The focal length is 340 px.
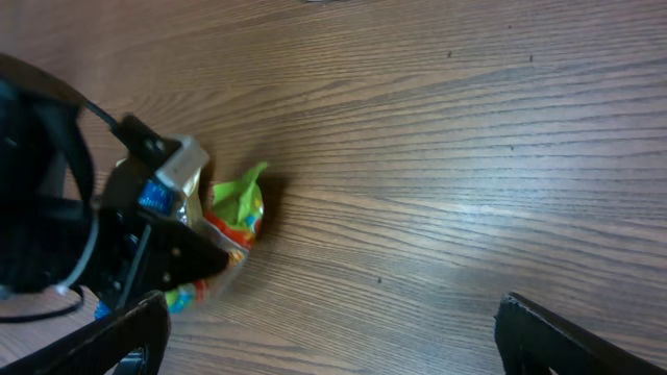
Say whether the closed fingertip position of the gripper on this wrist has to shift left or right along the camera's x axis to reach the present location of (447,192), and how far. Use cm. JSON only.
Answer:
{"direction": "right", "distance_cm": 10.4}

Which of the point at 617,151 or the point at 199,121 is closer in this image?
the point at 617,151

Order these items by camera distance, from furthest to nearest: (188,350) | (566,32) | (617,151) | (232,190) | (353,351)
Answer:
(188,350)
(232,190)
(353,351)
(566,32)
(617,151)

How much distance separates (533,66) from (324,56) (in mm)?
204

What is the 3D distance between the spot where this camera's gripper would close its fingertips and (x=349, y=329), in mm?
256

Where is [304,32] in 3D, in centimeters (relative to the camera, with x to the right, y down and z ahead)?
(-2.9, -17.7, 39.0)

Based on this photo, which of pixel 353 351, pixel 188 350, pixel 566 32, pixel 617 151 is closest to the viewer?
pixel 617 151

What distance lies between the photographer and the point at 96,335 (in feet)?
0.22

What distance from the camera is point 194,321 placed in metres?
0.42

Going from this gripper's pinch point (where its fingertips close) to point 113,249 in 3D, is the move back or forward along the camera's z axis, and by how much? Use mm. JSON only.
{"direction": "forward", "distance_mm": 135}

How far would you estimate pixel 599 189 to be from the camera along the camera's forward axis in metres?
0.25

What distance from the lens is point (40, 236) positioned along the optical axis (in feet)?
0.65

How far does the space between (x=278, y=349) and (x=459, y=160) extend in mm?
268

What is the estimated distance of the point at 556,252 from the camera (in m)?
0.26

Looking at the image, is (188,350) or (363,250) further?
(188,350)

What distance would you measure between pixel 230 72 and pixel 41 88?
0.28m

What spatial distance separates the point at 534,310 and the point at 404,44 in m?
0.31

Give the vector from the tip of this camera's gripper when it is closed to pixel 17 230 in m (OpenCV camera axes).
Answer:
(-0.177, -0.010, 0.094)

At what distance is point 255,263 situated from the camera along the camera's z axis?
38.7 cm

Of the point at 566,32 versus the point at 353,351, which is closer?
the point at 566,32

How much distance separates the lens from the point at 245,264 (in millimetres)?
394

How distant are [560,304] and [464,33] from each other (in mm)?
241

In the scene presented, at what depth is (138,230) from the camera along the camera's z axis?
23.4cm

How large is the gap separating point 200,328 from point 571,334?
0.43m

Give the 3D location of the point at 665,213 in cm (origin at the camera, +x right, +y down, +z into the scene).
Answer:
(23.2, 1.9, 23.2)

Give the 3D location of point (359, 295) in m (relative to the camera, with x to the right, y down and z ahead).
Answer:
(0.028, 0.106, 0.327)

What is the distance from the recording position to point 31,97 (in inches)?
6.46
